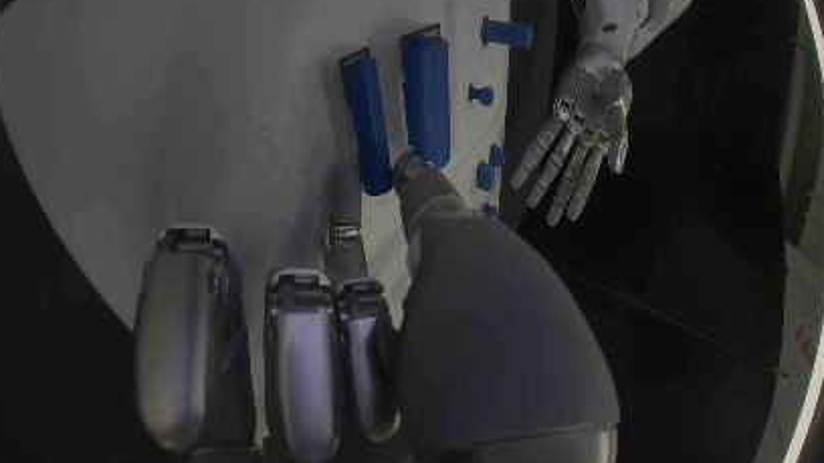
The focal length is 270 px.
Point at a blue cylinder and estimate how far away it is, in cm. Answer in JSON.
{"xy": [427, 57], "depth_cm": 15.0}
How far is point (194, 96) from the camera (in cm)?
8.4
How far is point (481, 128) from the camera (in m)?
0.313
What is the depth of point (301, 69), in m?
0.120
